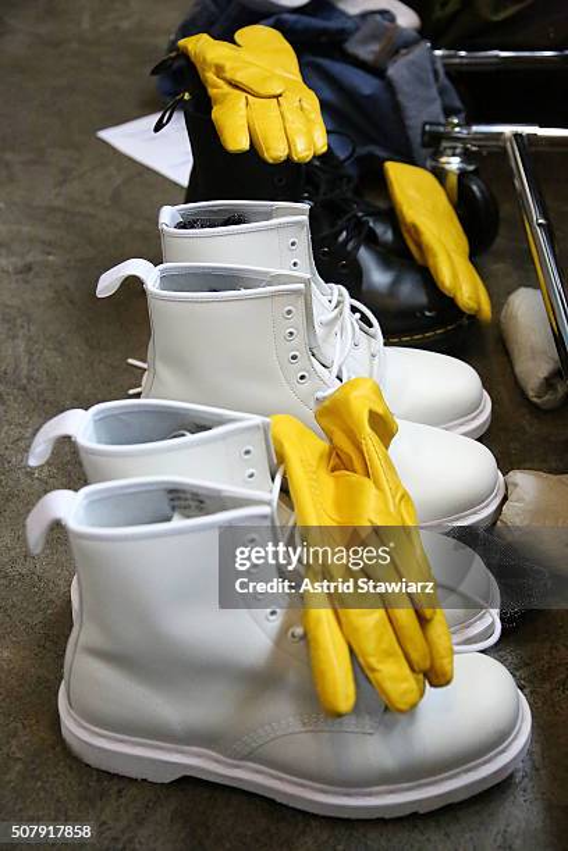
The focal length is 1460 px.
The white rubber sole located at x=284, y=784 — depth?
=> 35.6 inches
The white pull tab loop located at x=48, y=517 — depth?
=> 33.4 inches
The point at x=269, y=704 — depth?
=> 34.9 inches
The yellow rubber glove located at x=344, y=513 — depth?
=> 34.7 inches
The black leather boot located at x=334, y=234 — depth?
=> 48.2 inches
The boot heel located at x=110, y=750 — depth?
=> 36.1 inches
